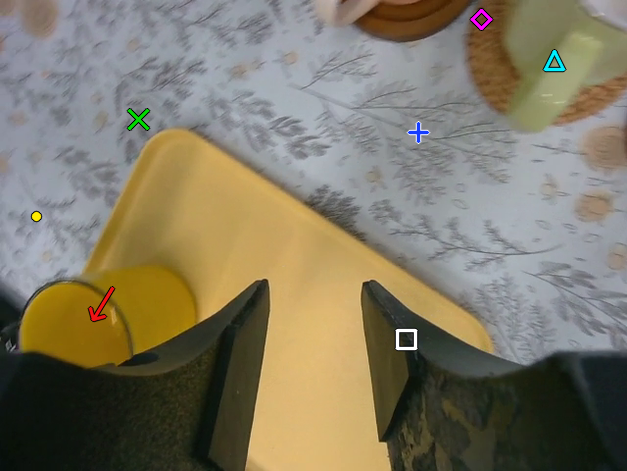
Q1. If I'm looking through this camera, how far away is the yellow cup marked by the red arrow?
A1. 28.2 centimeters.

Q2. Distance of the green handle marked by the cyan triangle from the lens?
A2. 15.4 centimeters.

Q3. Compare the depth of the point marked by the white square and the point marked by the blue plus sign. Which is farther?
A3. The point marked by the blue plus sign.

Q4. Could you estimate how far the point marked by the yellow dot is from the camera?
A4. 34.6 centimeters.

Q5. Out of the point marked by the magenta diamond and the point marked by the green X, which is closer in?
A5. The point marked by the magenta diamond.

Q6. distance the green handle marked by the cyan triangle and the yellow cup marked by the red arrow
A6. 32.0 centimeters.

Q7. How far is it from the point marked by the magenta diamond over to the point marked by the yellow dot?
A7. 39.6 centimeters.

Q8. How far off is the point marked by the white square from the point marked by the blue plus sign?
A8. 21.2 centimeters.

